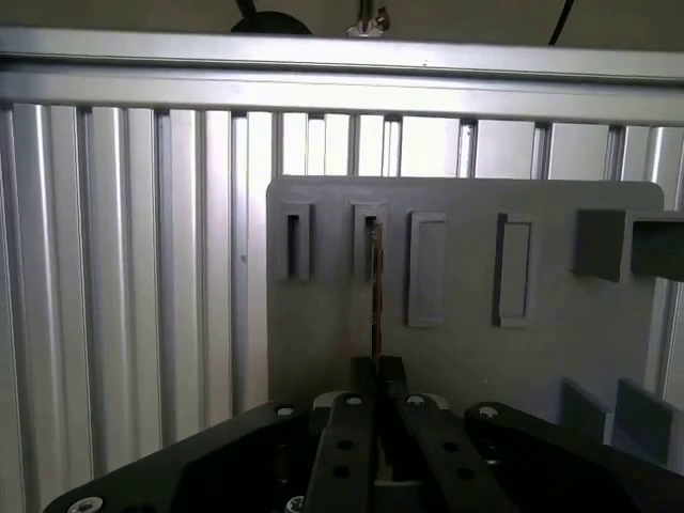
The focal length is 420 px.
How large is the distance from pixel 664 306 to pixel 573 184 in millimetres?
90

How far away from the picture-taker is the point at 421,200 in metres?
0.213

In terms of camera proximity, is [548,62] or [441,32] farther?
[441,32]

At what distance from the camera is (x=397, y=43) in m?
0.213

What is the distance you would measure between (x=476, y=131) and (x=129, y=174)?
0.599 ft

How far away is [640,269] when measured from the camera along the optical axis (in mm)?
216

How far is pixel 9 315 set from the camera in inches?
8.96

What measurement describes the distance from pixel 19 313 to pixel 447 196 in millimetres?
238

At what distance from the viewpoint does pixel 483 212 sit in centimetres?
21.5

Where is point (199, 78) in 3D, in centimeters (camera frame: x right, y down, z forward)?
(-7.5, -9.5, 21.8)

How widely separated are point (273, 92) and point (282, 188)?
50 mm

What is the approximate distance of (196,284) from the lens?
22.8 centimetres

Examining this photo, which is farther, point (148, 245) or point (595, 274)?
point (148, 245)

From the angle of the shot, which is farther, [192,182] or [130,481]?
[192,182]

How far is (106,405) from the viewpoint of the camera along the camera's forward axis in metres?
0.235

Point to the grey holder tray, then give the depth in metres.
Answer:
(470, 354), 0.226 metres

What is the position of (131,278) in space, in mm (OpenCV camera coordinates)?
(-114, 9, 227)

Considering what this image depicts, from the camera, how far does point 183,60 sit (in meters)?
0.212
